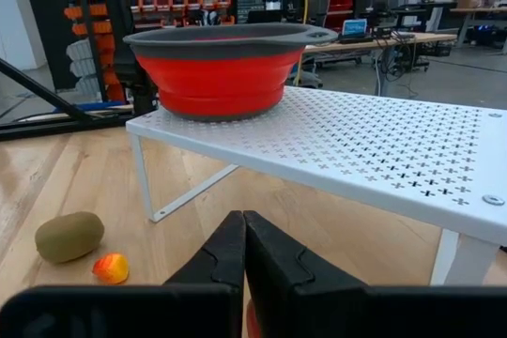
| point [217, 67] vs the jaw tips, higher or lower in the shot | Higher. |
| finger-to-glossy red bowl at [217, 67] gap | 0.173 meters. |
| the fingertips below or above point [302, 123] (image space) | Below. |
